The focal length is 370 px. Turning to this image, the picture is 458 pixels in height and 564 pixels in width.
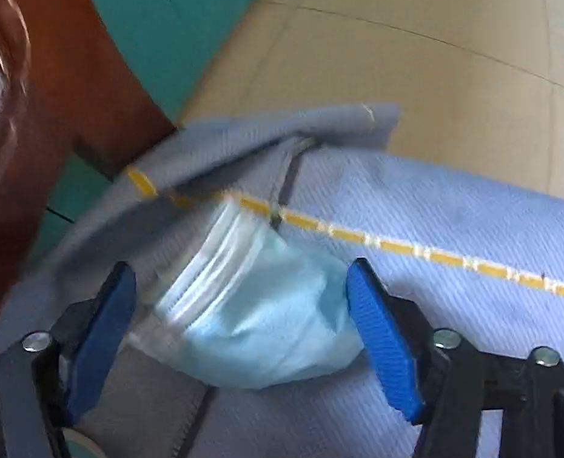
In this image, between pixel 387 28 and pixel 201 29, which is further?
pixel 387 28

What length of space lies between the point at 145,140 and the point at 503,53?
2.561 ft

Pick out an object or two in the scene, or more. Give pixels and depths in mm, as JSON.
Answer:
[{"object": "blue mask", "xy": [268, 323], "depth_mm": 107}]

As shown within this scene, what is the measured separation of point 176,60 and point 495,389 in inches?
24.60

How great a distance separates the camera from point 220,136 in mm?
141

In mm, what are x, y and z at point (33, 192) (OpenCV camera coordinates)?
(-76, -9, 96)

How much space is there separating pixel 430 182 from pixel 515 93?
64.5cm

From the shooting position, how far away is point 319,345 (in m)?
0.110

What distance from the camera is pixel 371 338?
0.318 feet

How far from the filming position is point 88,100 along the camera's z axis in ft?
0.342

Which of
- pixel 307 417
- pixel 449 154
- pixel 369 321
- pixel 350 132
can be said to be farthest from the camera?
pixel 449 154

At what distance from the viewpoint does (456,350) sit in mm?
75

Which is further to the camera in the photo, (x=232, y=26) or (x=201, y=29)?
(x=232, y=26)

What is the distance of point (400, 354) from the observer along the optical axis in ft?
0.257

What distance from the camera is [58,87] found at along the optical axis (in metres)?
0.092

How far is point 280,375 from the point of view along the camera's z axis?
0.373ft

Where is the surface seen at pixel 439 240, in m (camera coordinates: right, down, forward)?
(0.058, 0.006, 0.129)

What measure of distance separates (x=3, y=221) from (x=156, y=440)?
0.101 metres
